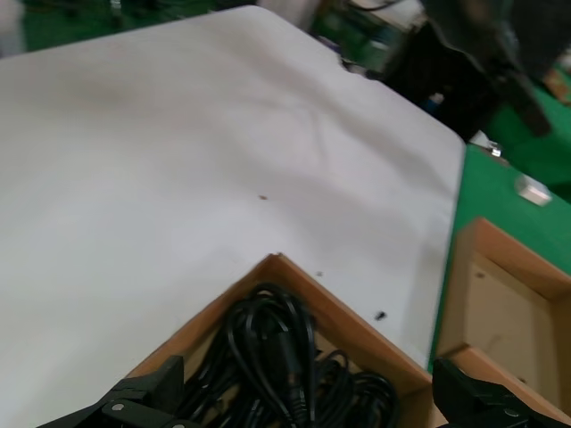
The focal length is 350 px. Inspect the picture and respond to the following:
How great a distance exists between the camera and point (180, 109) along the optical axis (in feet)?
1.539

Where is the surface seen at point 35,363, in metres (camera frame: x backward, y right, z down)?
(-0.241, -0.176, 0.103)

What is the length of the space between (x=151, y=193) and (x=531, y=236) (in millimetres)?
656

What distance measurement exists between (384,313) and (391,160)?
1.018ft

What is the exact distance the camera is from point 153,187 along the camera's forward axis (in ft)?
1.223

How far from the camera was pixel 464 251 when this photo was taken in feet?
1.570

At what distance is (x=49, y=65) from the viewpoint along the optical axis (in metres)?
0.423

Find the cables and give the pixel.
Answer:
[285,358]

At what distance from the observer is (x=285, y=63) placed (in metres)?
0.675

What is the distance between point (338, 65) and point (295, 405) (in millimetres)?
720

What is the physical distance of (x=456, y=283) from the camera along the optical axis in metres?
0.440

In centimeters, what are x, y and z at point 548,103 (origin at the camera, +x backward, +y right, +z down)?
(-124.6, 94.0, -40.6)

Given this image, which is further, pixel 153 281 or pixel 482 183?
pixel 482 183

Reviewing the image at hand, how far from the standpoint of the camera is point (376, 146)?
24.45 inches

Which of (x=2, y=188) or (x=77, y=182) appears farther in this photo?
(x=77, y=182)

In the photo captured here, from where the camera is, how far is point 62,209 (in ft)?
1.043

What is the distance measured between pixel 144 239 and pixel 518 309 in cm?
50.5

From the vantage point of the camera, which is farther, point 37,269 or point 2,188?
point 2,188
